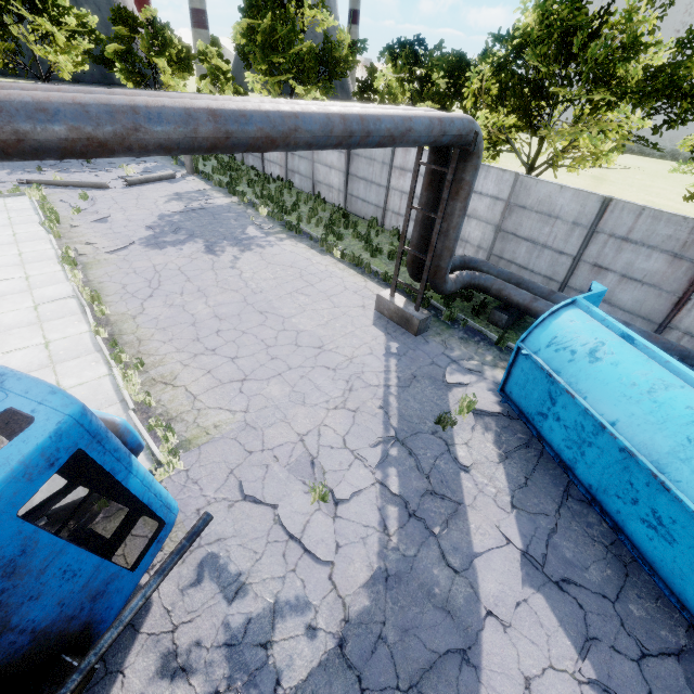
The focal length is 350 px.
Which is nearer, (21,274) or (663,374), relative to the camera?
(663,374)

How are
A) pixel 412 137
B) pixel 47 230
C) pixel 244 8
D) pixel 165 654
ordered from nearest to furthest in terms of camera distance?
pixel 165 654, pixel 412 137, pixel 47 230, pixel 244 8

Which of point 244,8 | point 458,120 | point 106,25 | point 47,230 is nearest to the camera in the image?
point 458,120

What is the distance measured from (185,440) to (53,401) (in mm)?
3877

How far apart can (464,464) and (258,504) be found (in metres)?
3.88

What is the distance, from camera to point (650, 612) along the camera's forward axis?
5.07 meters

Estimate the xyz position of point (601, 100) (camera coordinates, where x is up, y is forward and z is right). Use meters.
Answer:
(8.33, 11.72, 8.59)

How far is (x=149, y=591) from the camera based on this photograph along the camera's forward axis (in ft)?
10.6

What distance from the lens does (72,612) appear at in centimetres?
354

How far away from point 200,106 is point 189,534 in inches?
189

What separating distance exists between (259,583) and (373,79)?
2779cm

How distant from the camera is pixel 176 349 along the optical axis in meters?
8.70

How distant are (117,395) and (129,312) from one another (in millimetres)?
3319

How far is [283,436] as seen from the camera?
695 cm

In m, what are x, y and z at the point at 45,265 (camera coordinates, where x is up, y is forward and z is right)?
(2.69, 11.40, -9.92)

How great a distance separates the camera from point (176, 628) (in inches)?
176

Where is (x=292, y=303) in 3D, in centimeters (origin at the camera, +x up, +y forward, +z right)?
(139, 1095, -173)

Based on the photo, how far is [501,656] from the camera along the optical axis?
14.9ft

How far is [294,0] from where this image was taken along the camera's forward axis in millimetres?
20547

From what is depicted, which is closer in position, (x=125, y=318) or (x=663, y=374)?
(x=663, y=374)

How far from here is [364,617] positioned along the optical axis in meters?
4.72

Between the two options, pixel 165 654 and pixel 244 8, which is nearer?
pixel 165 654

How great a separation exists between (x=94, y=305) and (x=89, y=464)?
5774 mm
